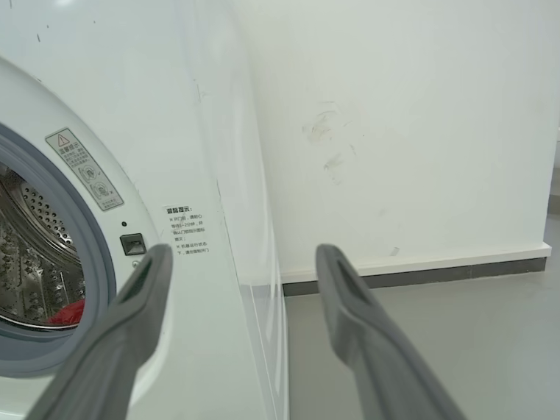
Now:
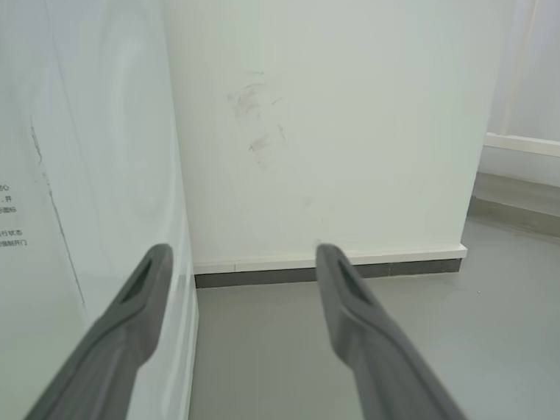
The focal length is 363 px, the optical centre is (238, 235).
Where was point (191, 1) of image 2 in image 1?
[268, 50]
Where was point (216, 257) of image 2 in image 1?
[301, 267]
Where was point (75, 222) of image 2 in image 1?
[233, 236]
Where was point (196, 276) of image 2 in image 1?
[284, 285]
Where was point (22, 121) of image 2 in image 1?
[212, 176]
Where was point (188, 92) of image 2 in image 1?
[268, 125]
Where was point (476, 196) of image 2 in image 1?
[557, 193]
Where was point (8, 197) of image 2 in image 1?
[200, 222]
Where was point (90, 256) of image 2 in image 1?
[239, 259]
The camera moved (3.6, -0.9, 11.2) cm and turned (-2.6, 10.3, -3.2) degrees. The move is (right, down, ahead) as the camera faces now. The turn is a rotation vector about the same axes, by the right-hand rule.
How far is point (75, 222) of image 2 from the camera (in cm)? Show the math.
Same point in image 1: (233, 236)
Lens distortion: small
Without the rotation = (233, 236) rotated by (2.6, -10.3, 3.2) degrees = (167, 217)
Shift in x = 167 - 75 = 92 px
Pixels from centre = 167 - 238 = -71 px
Depth = (focal length * move right - pixels from centre * move ahead) / shift = (363 * 3.6 - (-71) * 11.2) / 92 = (1306.8 - (-795.2)) / 92 = 2102 / 92 = 22.8 cm
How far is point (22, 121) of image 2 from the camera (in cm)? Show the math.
Same point in image 1: (212, 176)
Lens distortion: small
Without the rotation = (212, 176) rotated by (2.6, -10.3, 3.2) degrees = (148, 154)
Shift in x = 148 - 22 = 126 px
Pixels from centre = 148 - 238 = -90 px
Depth = (focal length * move right - pixels from centre * move ahead) / shift = (363 * 3.6 - (-90) * 11.2) / 126 = (1306.8 - (-1008)) / 126 = 2314.8 / 126 = 18.4 cm
